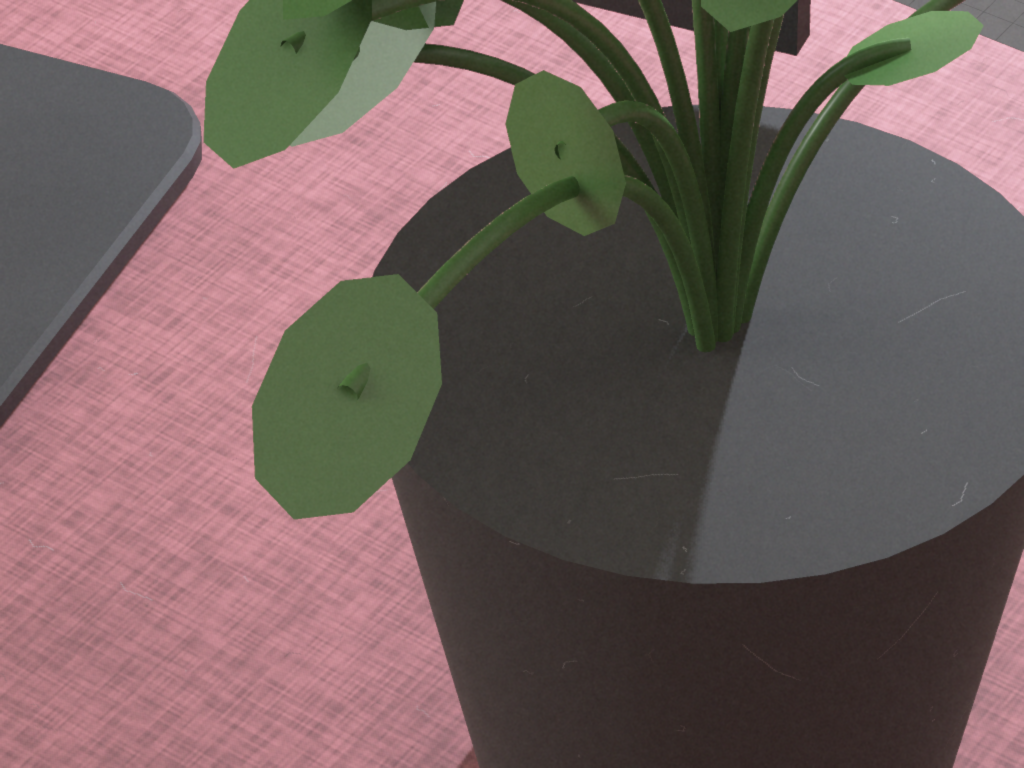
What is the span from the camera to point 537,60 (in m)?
1.125

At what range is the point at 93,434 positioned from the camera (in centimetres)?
101.8

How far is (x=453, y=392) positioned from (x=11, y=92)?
315mm

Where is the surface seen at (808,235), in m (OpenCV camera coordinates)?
(0.063, -0.031, 0.860)

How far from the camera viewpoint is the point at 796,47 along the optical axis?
888 mm

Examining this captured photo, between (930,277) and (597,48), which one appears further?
(930,277)

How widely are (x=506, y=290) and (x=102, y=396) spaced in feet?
0.678

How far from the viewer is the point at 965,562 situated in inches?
31.86

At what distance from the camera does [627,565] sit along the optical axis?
0.789m

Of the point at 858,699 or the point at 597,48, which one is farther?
the point at 858,699

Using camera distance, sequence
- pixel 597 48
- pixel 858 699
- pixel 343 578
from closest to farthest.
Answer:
pixel 597 48 → pixel 858 699 → pixel 343 578

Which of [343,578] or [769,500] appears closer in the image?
[769,500]

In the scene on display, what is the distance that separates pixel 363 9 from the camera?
69.3 centimetres

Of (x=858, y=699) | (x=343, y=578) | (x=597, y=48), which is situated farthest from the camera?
(x=343, y=578)

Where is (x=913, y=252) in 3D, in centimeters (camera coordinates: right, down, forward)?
(8.4, -2.8, 85.5)

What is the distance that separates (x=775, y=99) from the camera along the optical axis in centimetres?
110.9

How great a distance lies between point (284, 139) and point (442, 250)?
17.8 centimetres

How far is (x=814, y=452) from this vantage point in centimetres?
81.1

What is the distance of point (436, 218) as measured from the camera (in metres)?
0.868

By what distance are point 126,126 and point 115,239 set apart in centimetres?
4.7

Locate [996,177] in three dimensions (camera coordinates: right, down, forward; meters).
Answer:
(0.129, -0.055, 1.082)

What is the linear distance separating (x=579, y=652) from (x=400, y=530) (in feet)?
0.593

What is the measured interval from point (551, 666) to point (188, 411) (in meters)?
0.224
